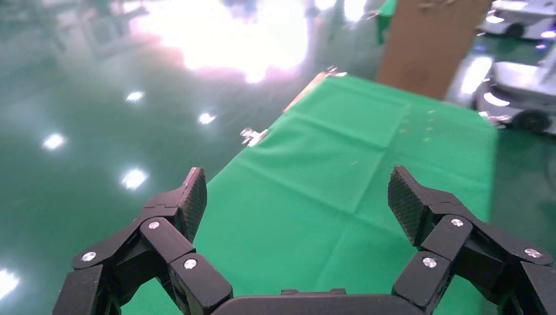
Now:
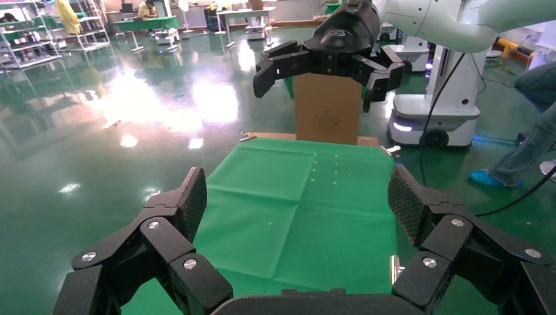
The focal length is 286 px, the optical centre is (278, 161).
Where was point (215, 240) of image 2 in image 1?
[299, 166]
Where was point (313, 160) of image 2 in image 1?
[405, 111]
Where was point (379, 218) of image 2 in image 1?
[472, 185]
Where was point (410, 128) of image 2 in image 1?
[505, 103]
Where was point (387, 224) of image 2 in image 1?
[481, 193]
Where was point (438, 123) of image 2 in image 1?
[544, 104]
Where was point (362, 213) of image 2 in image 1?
[453, 176]
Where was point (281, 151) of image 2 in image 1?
[370, 94]
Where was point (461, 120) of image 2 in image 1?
out of view
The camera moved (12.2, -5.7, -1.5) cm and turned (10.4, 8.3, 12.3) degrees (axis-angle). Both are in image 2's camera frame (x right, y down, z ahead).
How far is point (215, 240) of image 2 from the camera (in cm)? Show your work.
In image 1: (299, 166)
Lens distortion: small
Without the rotation = (299, 166) rotated by (-10.4, -8.3, -12.3) degrees = (264, 218)
Parallax in x = 264 - 215 = 49 px
Pixels from centre = 264 - 278 = -14 px
Depth = (focal length · move right - pixels from centre · move ahead) / parallax = (286 · 12.2 - (-14) · (-1.5)) / 49 = (3489.2 - 21) / 49 = 3468.2 / 49 = 70.8 cm
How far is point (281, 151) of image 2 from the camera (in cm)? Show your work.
In image 1: (370, 94)
Lens distortion: small
Without the rotation = (370, 94) rotated by (-10.4, -8.3, -12.3) degrees = (314, 135)
Parallax in x = 314 - 281 = 33 px
Pixels from centre = 314 - 278 = 36 px
Depth = (focal length · move right - pixels from centre · move ahead) / parallax = (286 · 12.2 - 36 · (-1.5)) / 33 = (3489.2 - (-54)) / 33 = 3543.2 / 33 = 107.4 cm
